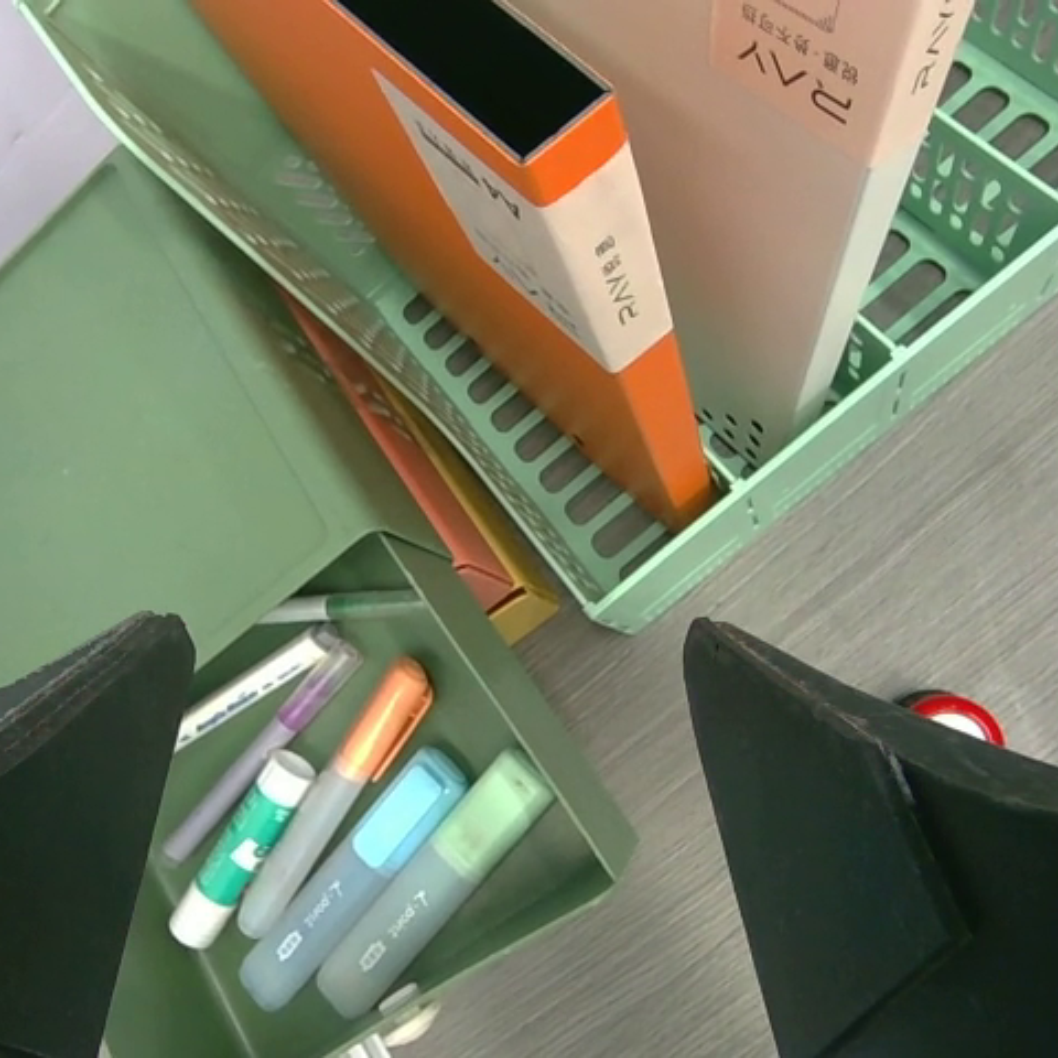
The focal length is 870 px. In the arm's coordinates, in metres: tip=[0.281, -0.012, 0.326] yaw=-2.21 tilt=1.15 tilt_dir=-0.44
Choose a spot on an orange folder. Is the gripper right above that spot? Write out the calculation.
Orange folder: at (474, 144)
Spot straight below the gripper: (697, 704)
Gap right in the image ≈ 0.009 m, after correcting for the viewing angle (in raw pixels, the point is left of the landing spot)
Gap up in the image ≈ 0.095 m
Image right, in the arm's axes = (cos(yaw), sin(yaw)) = (cos(-2.21), sin(-2.21)) = (-0.597, -0.803)
Image up, in the arm's axes = (-sin(yaw), cos(yaw)) = (0.803, -0.597)
Move = gap right · image right + gap up · image up = 0.009 · (-0.597, -0.803) + 0.095 · (0.803, -0.597) = (0.071, -0.064) m
New position = tip + move = (0.281, -0.012) + (0.071, -0.064) = (0.352, -0.076) m
Length of the move = √(0.071² + (-0.064)²) = 0.096 m
Lined up (within 0.02 m)? 0.096 ≥ 0.02, so no
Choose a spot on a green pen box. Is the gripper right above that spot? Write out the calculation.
Green pen box: at (122, 439)
Spot straight below the gripper: (697, 704)
Gap right in the image ≈ -0.166 m
Gap up in the image ≈ 0.089 m
Image right, in the arm's axes = (cos(yaw), sin(yaw)) = (cos(-2.21), sin(-2.21)) = (-0.597, -0.803)
Image up, in the arm's axes = (-sin(yaw), cos(yaw)) = (0.803, -0.597)
Move = gap right · image right + gap up · image up = -0.166 · (-0.597, -0.803) + 0.089 · (0.803, -0.597) = (0.171, 0.080) m
New position = tip + move = (0.281, -0.012) + (0.171, 0.080) = (0.452, 0.068) m
Length of the move = √(0.171² + 0.080²) = 0.189 m
Lined up (within 0.02 m)? 0.189 ≥ 0.02, so no
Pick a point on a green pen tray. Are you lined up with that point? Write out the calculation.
Green pen tray: at (1008, 236)
Spot straight below the gripper: (697, 704)
Gap right in the image ≈ 0.152 m
Gap up in the image ≈ 0.195 m
Image right, in the arm's axes = (cos(yaw), sin(yaw)) = (cos(-2.21), sin(-2.21)) = (-0.597, -0.803)
Image up, in the arm's axes = (-sin(yaw), cos(yaw)) = (0.803, -0.597)
Move = gap right · image right + gap up · image up = 0.152 · (-0.597, -0.803) + 0.195 · (0.803, -0.597) = (0.066, -0.238) m
New position = tip + move = (0.281, -0.012) + (0.066, -0.238) = (0.347, -0.250) m
Length of the move = √(0.066² + (-0.238)²) = 0.247 m
Lined up (within 0.02 m)? 0.247 ≥ 0.02, so no
